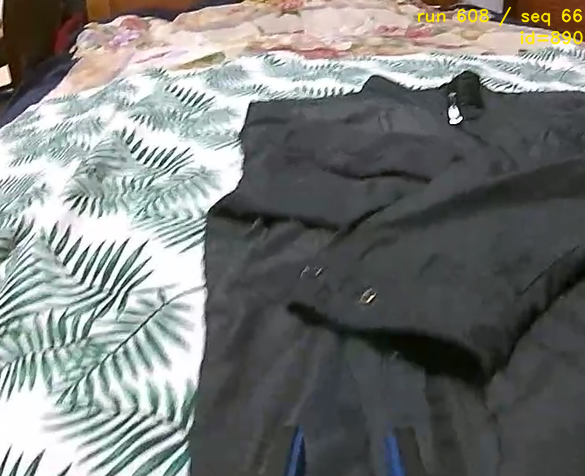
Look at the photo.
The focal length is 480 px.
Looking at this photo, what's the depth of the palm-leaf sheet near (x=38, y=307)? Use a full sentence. In camera coordinates, the palm-leaf sheet near (x=38, y=307) has a depth of 0.297 metres.
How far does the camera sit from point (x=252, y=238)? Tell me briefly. Point (x=252, y=238) lies at roughly 0.337 metres from the camera.
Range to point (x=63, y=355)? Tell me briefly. The camera is separated from point (x=63, y=355) by 0.263 metres.
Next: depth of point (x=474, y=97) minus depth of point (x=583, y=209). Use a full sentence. The depth of point (x=474, y=97) minus the depth of point (x=583, y=209) comes out to 0.263 metres.
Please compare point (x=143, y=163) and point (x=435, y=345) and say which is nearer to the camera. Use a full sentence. Of point (x=143, y=163) and point (x=435, y=345), nearest the camera position is point (x=435, y=345).
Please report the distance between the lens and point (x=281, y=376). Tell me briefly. The range from the camera to point (x=281, y=376) is 0.213 metres.
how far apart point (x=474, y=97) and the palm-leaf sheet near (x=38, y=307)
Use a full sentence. The direct distance between point (x=474, y=97) and the palm-leaf sheet near (x=38, y=307) works out to 0.537 metres.
